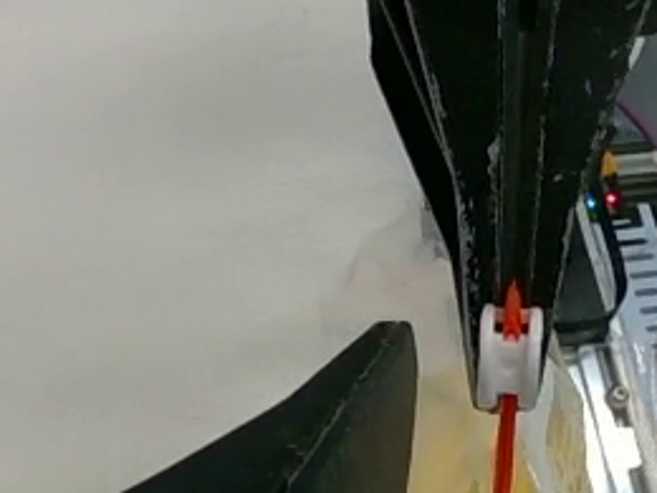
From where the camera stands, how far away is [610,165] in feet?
1.864

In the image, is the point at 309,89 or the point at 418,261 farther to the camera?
the point at 309,89

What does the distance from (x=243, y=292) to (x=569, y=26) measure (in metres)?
0.398

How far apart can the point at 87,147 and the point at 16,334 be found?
0.112 m

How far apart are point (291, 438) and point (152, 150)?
483 mm

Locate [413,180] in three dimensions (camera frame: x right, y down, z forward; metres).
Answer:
(0.049, -0.037, 0.563)

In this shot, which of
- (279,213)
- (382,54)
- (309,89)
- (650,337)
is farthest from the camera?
(309,89)

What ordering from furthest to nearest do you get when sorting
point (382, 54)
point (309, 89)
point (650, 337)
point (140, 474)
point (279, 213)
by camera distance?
1. point (309, 89)
2. point (279, 213)
3. point (650, 337)
4. point (140, 474)
5. point (382, 54)

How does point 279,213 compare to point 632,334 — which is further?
point 279,213

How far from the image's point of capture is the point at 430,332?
51.6 cm

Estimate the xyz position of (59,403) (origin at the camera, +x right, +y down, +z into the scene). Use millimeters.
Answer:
(-123, 73, 497)

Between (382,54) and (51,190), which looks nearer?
(382,54)

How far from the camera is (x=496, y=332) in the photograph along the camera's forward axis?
0.159 m

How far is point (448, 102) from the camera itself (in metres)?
0.148

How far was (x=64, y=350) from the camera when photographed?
20.08 inches

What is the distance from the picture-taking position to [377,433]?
0.382 feet

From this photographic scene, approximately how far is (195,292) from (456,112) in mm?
390

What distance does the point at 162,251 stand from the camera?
0.538 meters

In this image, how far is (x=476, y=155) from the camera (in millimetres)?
150

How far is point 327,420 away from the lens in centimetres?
10.4

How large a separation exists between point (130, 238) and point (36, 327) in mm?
63

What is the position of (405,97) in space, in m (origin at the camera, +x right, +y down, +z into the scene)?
(0.015, -0.029, 0.193)
